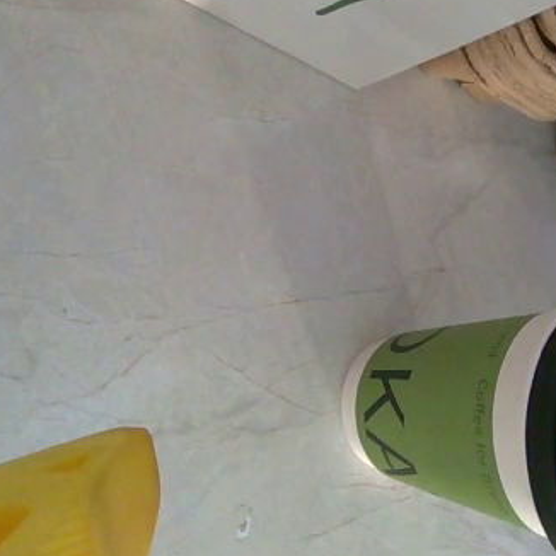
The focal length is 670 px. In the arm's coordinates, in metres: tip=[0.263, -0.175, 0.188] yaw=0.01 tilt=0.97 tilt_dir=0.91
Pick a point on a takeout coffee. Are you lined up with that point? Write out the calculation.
Takeout coffee: at (474, 428)
Spot straight below the gripper: (4, 415)
Gap right in the picture ≈ 0.127 m
Gap up in the picture ≈ -0.005 m
Picture right, in the arm's axes = (cos(yaw), sin(yaw)) = (cos(0.01), sin(0.01)) = (1.000, 0.010)
Picture up, in the arm's axes = (-sin(yaw), cos(yaw)) = (-0.010, 1.000)
Move = gap right × picture right + gap up × picture up = 0.127 × (1.000, 0.010) + (-0.005) × (-0.010, 1.000) = (0.127, -0.004) m
Goal = tip + move = (0.263, -0.175) + (0.127, -0.004) = (0.390, -0.179) m
Length of the move = √(0.127² + (-0.004)²) = 0.127 m
Lined up (within 0.02 m)? 0.127 ≥ 0.02, so no
